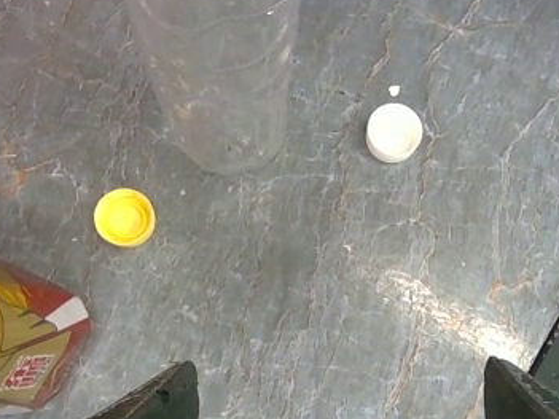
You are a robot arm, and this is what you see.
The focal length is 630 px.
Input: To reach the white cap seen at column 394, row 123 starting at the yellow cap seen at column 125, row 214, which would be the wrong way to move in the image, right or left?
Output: left
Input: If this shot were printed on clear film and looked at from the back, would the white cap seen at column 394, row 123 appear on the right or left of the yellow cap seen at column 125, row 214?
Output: left
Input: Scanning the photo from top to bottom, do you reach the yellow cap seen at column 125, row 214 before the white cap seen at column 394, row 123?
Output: no
